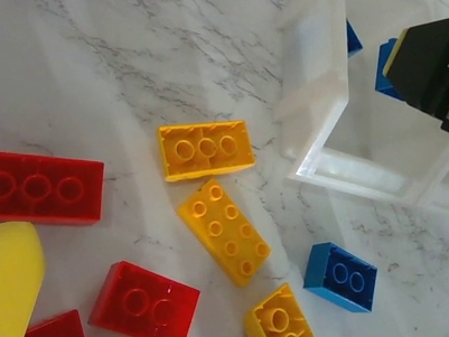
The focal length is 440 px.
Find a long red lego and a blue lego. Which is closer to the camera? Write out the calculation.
Long red lego: at (6, 186), depth ≈ 21.1 cm
Blue lego: at (339, 278), depth ≈ 30.2 cm
Compare the depths: 21.1 < 30.2
Answer: long red lego
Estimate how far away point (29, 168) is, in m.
0.22
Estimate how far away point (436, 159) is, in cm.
34.1
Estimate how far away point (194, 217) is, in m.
0.27
